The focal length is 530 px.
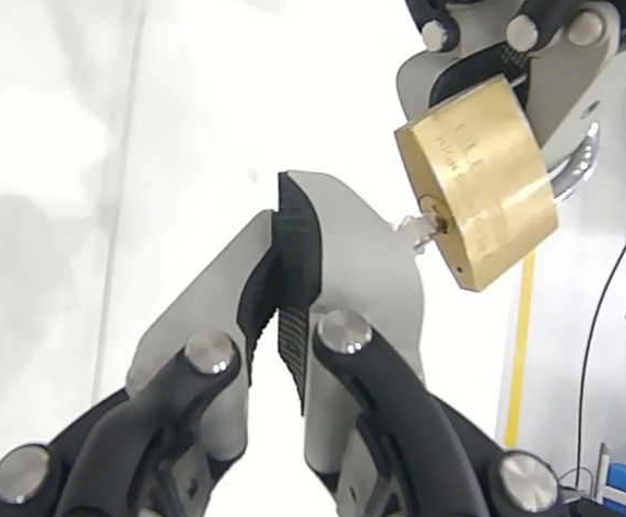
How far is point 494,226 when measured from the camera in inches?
5.33

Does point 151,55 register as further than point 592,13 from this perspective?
Yes

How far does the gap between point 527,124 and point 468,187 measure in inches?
0.97

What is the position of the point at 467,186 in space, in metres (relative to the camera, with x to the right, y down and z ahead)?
(0.038, -0.018, 0.131)

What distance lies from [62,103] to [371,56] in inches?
8.32

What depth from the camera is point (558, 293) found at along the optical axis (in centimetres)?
224.0

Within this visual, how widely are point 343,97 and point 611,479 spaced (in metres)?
3.038

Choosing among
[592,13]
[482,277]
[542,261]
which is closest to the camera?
[592,13]

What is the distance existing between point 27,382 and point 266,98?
0.195 meters

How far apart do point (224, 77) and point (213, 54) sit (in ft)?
0.045

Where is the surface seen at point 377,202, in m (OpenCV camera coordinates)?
(0.047, -0.040, 0.368)

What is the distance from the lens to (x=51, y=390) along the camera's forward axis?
237 millimetres

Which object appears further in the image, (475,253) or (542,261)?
(542,261)

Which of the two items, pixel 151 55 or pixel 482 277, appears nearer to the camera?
pixel 482 277

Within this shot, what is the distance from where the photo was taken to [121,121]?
24.3cm

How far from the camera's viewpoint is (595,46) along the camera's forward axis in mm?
122

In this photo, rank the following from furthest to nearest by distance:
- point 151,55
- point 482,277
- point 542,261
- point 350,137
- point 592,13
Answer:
point 542,261
point 350,137
point 151,55
point 482,277
point 592,13

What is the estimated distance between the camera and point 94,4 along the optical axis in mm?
227

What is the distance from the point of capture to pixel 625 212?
8.657 feet

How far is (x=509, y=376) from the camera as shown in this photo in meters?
2.021

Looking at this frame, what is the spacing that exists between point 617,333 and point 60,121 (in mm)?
2988

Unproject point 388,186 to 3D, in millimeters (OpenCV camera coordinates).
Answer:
(55, -52, 373)

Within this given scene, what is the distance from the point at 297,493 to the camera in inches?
13.65
